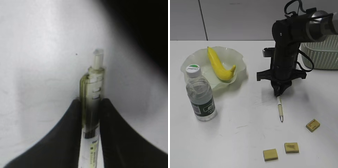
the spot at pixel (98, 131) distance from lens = 12 cm
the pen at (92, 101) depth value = 11 cm
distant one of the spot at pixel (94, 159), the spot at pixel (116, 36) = the spot at pixel (94, 159)
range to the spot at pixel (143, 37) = 9 cm
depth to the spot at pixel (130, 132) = 8 cm
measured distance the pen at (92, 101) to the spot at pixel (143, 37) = 5 cm
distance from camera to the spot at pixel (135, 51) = 10 cm
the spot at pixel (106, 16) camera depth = 9 cm
